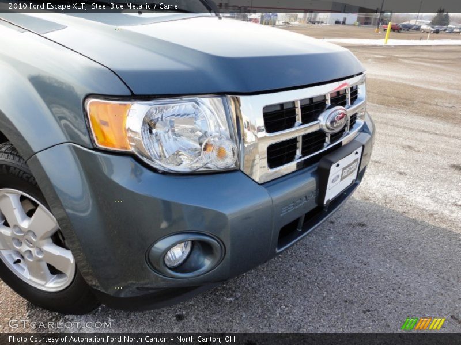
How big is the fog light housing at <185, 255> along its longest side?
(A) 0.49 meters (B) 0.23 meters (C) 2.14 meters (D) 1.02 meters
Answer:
B
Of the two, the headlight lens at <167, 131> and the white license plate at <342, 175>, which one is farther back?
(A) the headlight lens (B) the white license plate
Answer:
B
